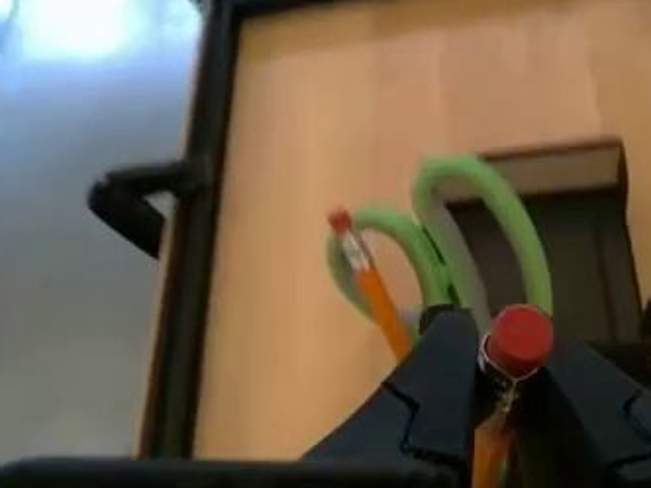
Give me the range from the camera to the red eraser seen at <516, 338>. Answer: 8.2 cm
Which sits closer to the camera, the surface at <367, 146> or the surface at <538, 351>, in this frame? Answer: The surface at <538, 351>
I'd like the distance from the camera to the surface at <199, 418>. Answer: 35.7 cm
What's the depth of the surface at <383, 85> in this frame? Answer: 42.3 cm
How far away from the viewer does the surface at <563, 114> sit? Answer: 36.9 cm
